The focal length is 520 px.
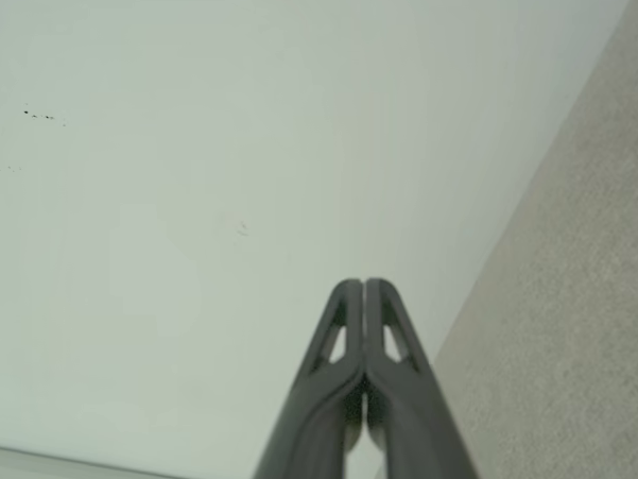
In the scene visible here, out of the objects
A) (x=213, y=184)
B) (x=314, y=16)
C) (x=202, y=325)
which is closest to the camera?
(x=314, y=16)

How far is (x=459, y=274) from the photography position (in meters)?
0.69

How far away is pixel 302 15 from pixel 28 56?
309mm

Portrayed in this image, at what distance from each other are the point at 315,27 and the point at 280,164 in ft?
0.53

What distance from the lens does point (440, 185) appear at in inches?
24.42

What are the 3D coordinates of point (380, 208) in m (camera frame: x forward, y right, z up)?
(0.649, 0.077, 0.039)

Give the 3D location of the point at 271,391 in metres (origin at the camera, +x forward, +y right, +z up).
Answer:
(0.866, -0.079, -0.253)

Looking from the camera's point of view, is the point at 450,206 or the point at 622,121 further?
the point at 450,206

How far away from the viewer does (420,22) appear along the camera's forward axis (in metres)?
0.52

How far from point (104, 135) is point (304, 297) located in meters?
0.33

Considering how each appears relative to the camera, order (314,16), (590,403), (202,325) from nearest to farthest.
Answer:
(590,403)
(314,16)
(202,325)

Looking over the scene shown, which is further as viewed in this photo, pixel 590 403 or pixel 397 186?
pixel 397 186

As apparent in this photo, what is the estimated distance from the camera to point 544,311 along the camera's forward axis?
12.13 inches

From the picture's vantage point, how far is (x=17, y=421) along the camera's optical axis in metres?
0.92

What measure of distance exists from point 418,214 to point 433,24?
220mm

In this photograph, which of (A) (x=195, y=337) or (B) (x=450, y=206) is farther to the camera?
(A) (x=195, y=337)

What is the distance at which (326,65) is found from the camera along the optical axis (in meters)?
0.56

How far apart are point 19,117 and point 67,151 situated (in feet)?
0.20

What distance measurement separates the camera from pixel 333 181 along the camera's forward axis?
63.5 cm

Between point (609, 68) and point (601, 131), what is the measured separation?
0.04 m

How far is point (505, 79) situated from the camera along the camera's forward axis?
54.3cm

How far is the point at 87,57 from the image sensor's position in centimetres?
59.1

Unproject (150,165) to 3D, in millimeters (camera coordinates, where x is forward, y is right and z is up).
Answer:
(655, -204, 90)
